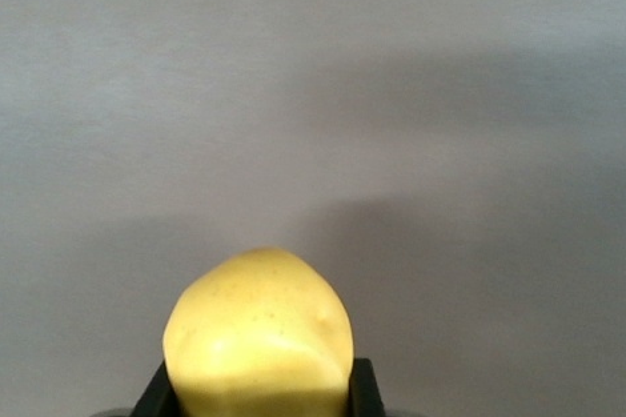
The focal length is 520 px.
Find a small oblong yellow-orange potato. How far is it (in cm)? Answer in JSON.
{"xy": [259, 349], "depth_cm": 12.2}
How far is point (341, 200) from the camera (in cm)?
23.1
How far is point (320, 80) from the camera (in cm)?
22.0
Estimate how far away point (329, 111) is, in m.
0.223
